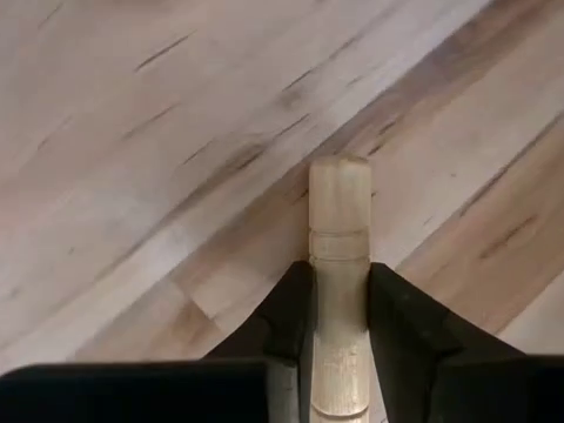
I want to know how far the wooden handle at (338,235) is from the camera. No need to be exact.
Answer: 10 centimeters
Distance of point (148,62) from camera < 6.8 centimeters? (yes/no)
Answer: No
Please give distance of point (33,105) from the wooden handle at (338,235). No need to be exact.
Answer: 8 centimeters
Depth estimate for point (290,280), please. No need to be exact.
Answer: 9 centimeters
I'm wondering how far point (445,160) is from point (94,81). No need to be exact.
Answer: 9 centimeters
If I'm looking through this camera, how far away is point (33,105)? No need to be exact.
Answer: 9 centimeters
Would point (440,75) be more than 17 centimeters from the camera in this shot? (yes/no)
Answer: No
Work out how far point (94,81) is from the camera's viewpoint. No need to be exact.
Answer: 9 centimeters
